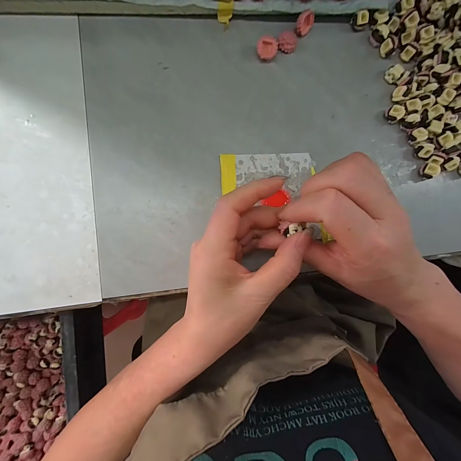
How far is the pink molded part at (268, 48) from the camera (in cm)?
23.8
